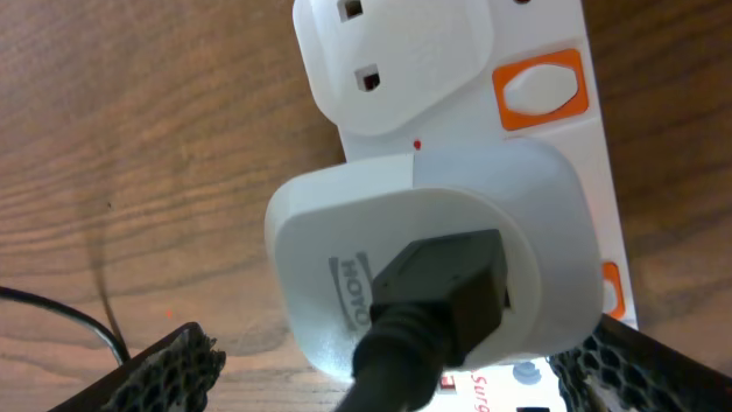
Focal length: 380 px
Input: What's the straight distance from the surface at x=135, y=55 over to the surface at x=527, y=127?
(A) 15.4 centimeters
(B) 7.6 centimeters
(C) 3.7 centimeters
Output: A
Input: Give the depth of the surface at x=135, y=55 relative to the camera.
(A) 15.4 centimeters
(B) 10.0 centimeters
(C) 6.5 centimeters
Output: A
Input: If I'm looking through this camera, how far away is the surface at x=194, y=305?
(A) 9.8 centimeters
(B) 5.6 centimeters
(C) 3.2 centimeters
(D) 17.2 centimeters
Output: D
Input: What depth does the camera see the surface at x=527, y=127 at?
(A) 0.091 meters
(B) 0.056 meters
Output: A
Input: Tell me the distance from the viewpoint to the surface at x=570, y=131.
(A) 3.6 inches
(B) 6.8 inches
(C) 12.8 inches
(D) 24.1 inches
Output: A
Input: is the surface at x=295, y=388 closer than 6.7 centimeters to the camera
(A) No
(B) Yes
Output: A
